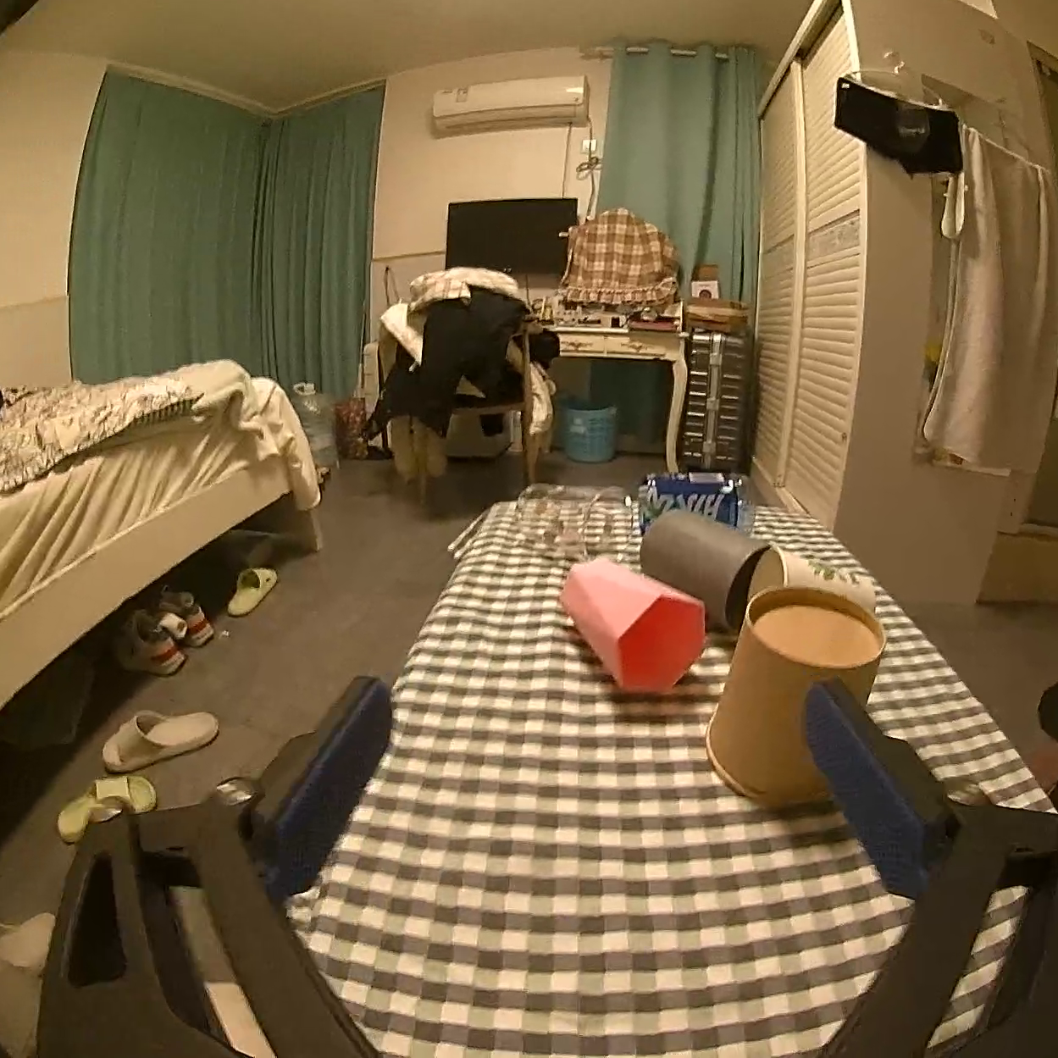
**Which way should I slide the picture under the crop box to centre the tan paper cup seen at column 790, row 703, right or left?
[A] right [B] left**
[B]

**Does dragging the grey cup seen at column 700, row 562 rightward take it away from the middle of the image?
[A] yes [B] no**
[A]

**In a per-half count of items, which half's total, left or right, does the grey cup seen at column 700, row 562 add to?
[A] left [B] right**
[B]

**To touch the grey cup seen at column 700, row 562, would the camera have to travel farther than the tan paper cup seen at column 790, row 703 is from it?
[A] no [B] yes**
[B]

